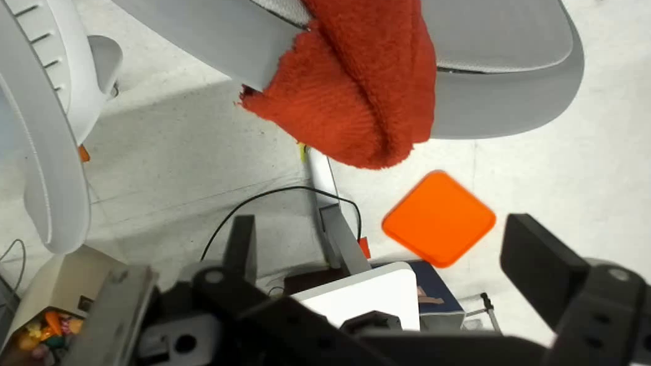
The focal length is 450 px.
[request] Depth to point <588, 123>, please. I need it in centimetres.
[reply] 163
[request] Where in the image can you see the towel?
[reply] <363, 59>
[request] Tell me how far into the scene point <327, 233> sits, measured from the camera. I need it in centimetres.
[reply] 137
